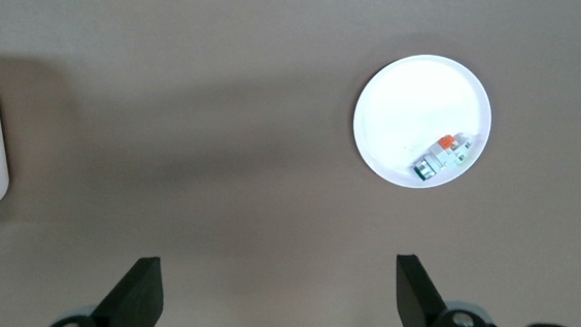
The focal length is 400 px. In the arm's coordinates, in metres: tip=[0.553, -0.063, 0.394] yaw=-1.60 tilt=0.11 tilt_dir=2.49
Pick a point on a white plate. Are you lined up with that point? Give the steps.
White plate: pixel (422, 98)
Going straight down, the gripper lands at: (312, 102)
Gap right in the image ≈ 0.149 m
Gap up in the image ≈ 0.006 m
Image right, in the arm's axes = (cos(yaw), sin(yaw)) = (cos(-1.60), sin(-1.60)) = (-0.029, -1.000)
Image up, in the arm's axes = (-sin(yaw), cos(yaw)) = (1.000, -0.029)
Move = gap right × image right + gap up × image up = 0.149 × (-0.029, -1.000) + 0.006 × (1.000, -0.029) = (0.002, -0.149) m
New position = tip + move = (0.553, -0.063) + (0.002, -0.149) = (0.555, -0.212) m
Length of the move = √(0.002² + (-0.149)²) = 0.149 m
Lined up (within 0.02 m)? 0.149 ≥ 0.02, so no
